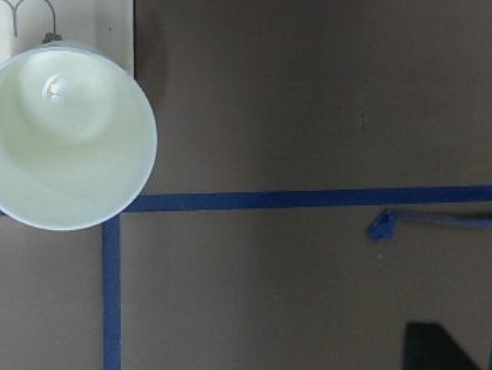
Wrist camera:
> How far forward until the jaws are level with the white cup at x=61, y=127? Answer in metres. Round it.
0.20 metres
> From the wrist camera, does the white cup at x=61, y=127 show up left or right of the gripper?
left
